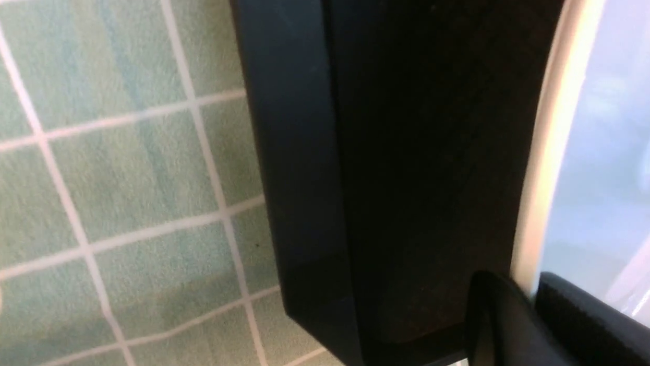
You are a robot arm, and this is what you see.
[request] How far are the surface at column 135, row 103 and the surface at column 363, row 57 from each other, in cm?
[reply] 7.7 cm
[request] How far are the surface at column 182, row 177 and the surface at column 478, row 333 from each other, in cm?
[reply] 10.6 cm
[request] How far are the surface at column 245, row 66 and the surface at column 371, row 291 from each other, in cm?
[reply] 11.5 cm
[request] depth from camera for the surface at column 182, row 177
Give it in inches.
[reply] 6.4 in
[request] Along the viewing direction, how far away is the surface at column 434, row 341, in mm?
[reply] 221 mm
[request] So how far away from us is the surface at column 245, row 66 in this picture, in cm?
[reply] 12.9 cm
